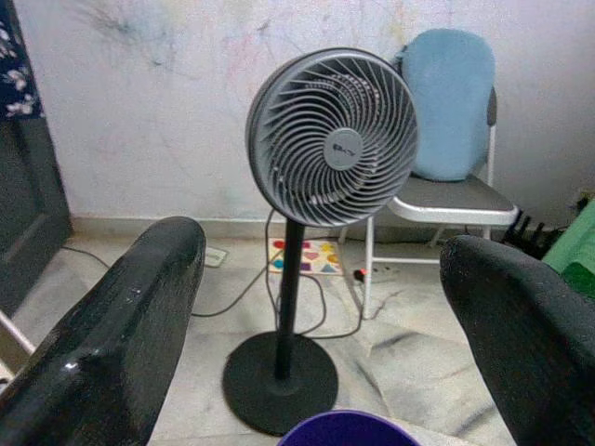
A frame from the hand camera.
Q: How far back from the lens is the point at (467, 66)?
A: About 1090 mm
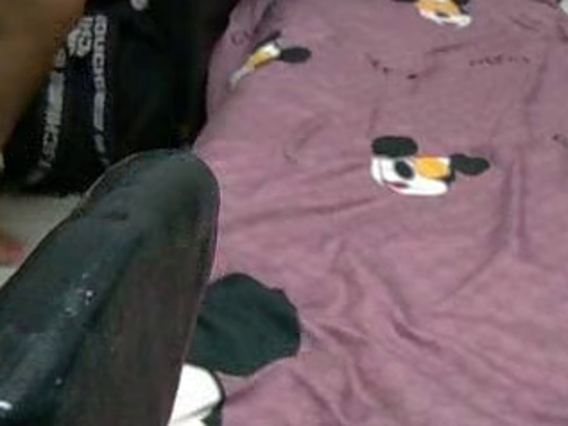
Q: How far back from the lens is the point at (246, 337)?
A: About 537 mm
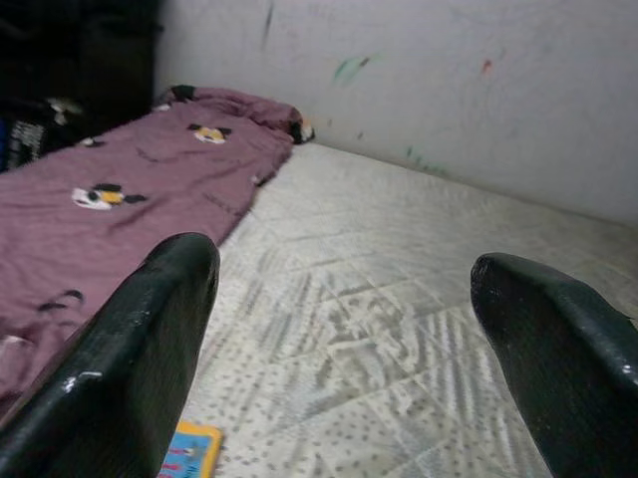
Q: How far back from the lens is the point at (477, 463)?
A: About 489 mm
